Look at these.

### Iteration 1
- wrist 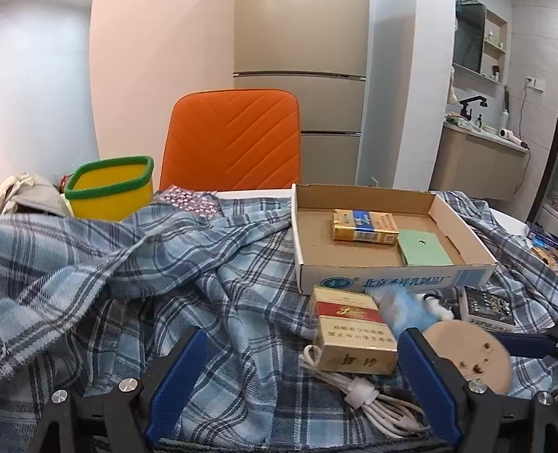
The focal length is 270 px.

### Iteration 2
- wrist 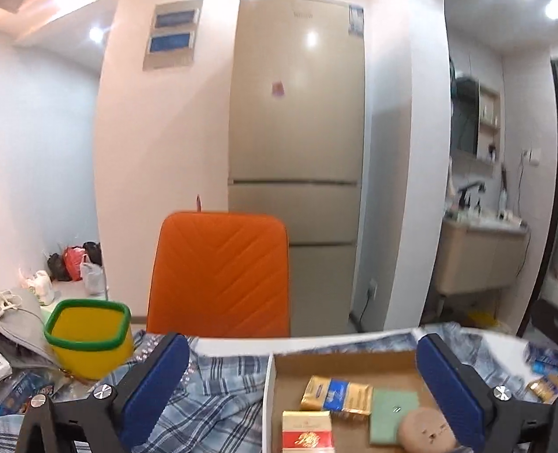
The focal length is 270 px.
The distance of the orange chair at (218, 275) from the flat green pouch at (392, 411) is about 48.2 cm.
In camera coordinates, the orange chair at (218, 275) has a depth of 62.9 cm.
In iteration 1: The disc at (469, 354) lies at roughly 13.1 cm from the camera.
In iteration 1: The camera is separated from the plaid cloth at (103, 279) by 12.2 cm.
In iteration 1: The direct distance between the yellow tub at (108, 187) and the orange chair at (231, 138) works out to 39.1 cm.
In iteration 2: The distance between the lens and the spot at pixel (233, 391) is 31.1 cm.
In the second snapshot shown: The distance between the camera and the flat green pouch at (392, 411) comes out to 25.8 cm.
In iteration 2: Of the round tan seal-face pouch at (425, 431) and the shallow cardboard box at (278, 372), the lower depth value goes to the round tan seal-face pouch.
